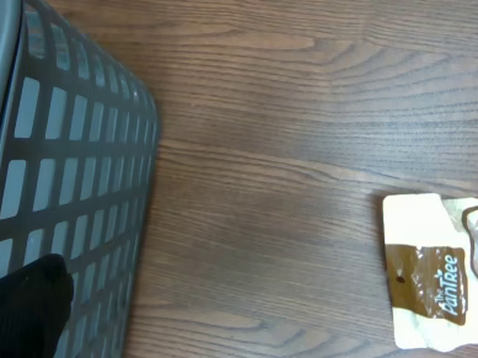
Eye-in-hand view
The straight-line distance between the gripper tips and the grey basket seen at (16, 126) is 13 cm.
